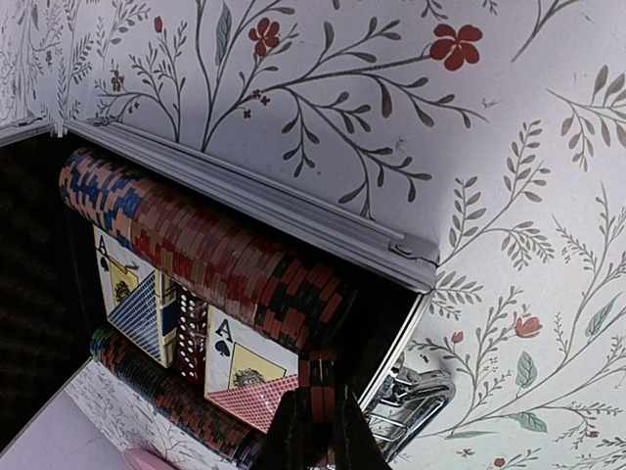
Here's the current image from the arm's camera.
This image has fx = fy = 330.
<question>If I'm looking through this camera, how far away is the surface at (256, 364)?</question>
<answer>6 in.</answer>
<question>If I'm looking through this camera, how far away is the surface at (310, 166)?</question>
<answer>5 in.</answer>
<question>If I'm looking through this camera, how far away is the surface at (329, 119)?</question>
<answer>5 in.</answer>
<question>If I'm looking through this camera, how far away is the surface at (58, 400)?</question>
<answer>22 in.</answer>
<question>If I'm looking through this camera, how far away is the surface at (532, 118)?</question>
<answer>4 in.</answer>
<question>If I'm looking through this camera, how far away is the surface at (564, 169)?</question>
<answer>4 in.</answer>
